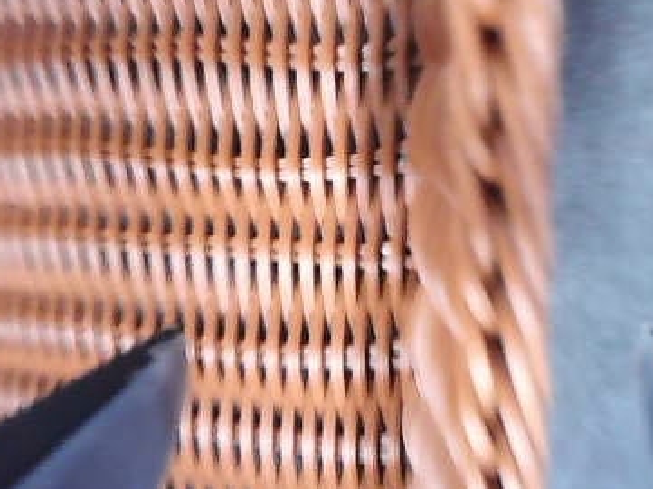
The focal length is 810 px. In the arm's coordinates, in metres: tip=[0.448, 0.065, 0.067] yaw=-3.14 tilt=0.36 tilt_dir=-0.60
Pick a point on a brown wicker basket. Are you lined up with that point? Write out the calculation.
Brown wicker basket: at (198, 31)
Where the gripper would land: (426, 349)
Gap right in the image ≈ -0.067 m
Gap up in the image ≈ 0.051 m
Image right, in the arm's axes = (cos(yaw), sin(yaw)) = (cos(-3.14), sin(-3.14)) = (-1.000, -0.002)
Image up, in the arm's axes = (-sin(yaw), cos(yaw)) = (0.002, -1.000)
Move = gap right * image right + gap up * image up = -0.067 * (-1.000, -0.002) + 0.051 * (0.002, -1.000) = (0.067, -0.051) m
New position = tip + move = (0.448, 0.065) + (0.067, -0.051) = (0.515, 0.014) m
Length of the move = sqrt(0.067^2 + (-0.051)^2) = 0.084 m
Lined up (within 0.02 m)? 0.084 >= 0.02, so no
